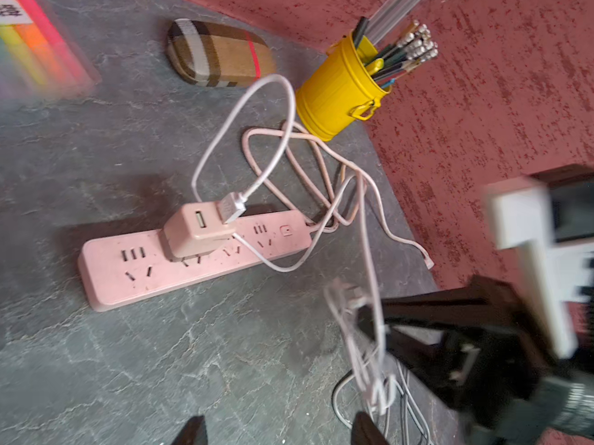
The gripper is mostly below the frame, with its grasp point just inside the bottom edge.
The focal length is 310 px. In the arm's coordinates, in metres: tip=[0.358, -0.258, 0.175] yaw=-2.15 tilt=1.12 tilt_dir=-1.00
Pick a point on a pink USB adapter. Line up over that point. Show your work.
Pink USB adapter: at (196, 228)
Spot straight below the gripper: (122, 431)
Offset right in the image ≈ 0.002 m
Offset up in the image ≈ 0.112 m
Image right, in the arm's axes = (cos(yaw), sin(yaw)) = (cos(-2.15), sin(-2.15)) = (-0.547, -0.837)
Image up, in the arm's axes = (-sin(yaw), cos(yaw)) = (0.837, -0.547)
Move = offset right * image right + offset up * image up = 0.002 * (-0.547, -0.837) + 0.112 * (0.837, -0.547) = (0.093, -0.063) m
Target = tip + move = (0.358, -0.258) + (0.093, -0.063) = (0.451, -0.321) m
Length of the move = sqrt(0.093^2 + (-0.063)^2) = 0.112 m
Lined up to begin with (within 0.02 m)? 0.112 >= 0.02, so no
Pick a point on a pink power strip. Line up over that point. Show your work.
Pink power strip: at (127, 271)
Spot straight below the gripper: (122, 431)
Offset right in the image ≈ -0.025 m
Offset up in the image ≈ 0.091 m
Image right, in the arm's axes = (cos(yaw), sin(yaw)) = (cos(-2.15), sin(-2.15)) = (-0.547, -0.837)
Image up, in the arm's axes = (-sin(yaw), cos(yaw)) = (0.837, -0.547)
Move = offset right * image right + offset up * image up = -0.025 * (-0.547, -0.837) + 0.091 * (0.837, -0.547) = (0.090, -0.029) m
Target = tip + move = (0.358, -0.258) + (0.090, -0.029) = (0.448, -0.287) m
Length of the move = sqrt(0.090^2 + (-0.029)^2) = 0.095 m
Lined up to begin with (within 0.02 m)? 0.095 >= 0.02, so no
